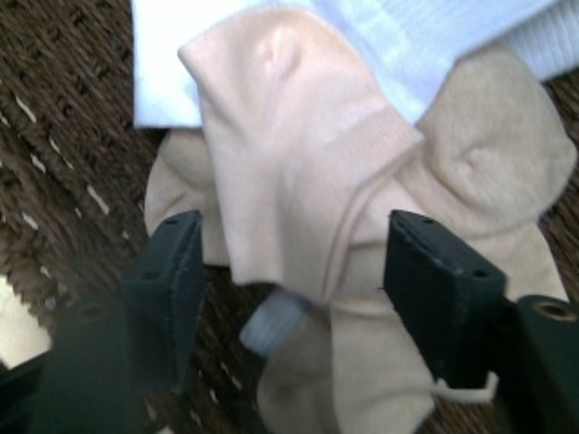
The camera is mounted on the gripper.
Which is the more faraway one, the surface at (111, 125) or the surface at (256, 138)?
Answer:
the surface at (111, 125)
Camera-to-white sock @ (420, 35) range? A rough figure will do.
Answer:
14 cm
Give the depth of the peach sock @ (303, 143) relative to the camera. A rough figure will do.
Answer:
12 cm
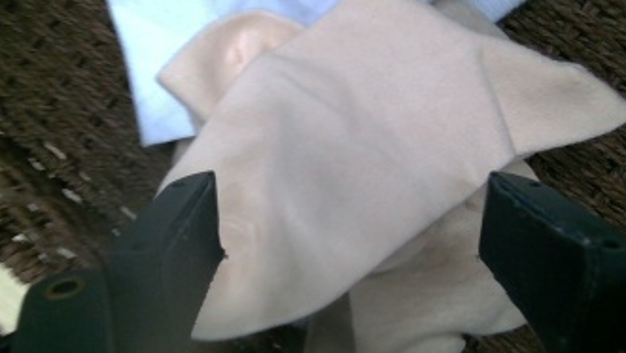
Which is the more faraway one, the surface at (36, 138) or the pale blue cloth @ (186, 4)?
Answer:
the surface at (36, 138)
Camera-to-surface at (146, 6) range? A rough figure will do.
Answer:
18 cm
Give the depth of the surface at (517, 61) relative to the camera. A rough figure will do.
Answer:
13 cm
